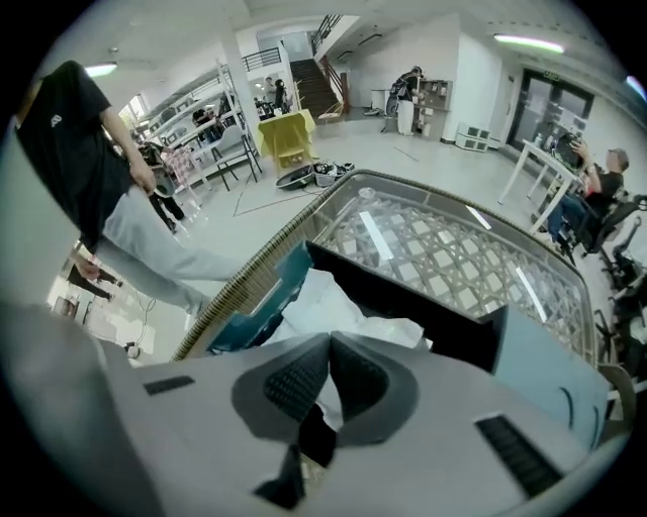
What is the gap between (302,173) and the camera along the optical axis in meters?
1.525

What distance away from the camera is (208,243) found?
4.210 feet

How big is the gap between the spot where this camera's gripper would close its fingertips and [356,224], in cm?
16.5

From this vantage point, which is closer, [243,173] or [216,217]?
[216,217]

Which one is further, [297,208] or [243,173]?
[243,173]

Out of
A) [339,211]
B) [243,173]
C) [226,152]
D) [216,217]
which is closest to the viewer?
[339,211]

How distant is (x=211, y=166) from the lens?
2.506m

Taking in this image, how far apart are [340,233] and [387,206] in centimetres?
10.2

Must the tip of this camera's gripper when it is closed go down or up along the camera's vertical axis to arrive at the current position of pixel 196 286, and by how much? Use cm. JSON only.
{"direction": "down", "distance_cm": 17.4}

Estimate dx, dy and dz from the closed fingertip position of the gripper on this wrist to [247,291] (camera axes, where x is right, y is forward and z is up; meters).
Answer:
(-0.090, 0.065, 0.013)

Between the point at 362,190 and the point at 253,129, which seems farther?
the point at 253,129

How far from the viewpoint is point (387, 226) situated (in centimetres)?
21.7

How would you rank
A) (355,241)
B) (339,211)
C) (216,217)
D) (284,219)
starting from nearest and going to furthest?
1. (355,241)
2. (339,211)
3. (284,219)
4. (216,217)

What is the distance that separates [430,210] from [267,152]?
6.556 ft

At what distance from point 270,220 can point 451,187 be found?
1.924 m

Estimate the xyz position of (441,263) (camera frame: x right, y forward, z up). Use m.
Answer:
(0.148, 0.172, -0.006)

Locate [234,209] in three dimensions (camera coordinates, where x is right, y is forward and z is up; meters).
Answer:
(-1.065, 1.551, 0.564)

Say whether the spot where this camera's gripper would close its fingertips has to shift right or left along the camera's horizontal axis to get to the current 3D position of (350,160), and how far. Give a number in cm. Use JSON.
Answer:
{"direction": "right", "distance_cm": 32.4}

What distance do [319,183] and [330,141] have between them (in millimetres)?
1817

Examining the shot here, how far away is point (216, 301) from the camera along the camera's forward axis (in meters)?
0.151

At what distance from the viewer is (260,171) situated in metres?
2.047

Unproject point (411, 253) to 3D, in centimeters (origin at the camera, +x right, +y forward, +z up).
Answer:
(11.1, 18.5, 0.6)

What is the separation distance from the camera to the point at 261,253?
0.189 meters

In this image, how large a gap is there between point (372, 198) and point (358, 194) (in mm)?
27

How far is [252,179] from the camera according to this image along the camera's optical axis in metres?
1.968

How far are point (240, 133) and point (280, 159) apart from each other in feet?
2.223

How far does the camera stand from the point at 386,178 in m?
0.274
